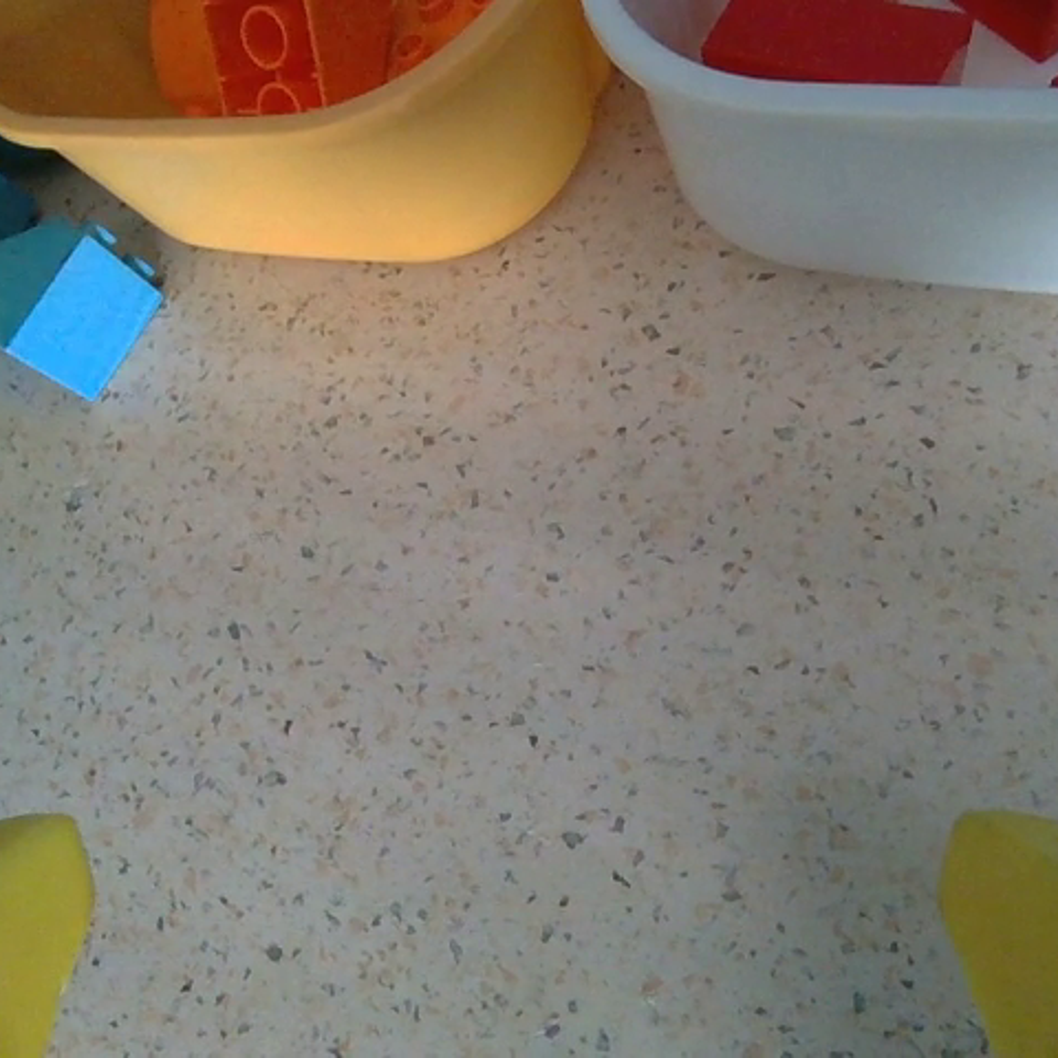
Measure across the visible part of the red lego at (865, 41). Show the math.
True size ≈ 4.9 cm
Edge pixels: (711, 37), (966, 45)
Size in the image = √((966 - 711)² + (45 - 37)²) = 255 px
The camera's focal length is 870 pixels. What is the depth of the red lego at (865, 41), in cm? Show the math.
Distance = focal length × true size / size in the image = 870 × 4.9 / 255 = 16.7 cm
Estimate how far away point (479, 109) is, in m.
0.17
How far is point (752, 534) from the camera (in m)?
0.18
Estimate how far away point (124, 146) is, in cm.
18.5
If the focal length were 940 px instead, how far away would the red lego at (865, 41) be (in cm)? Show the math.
Distance = focal length × true size / size in the image = 940 × 4.9 / 255 = 18.1 cm
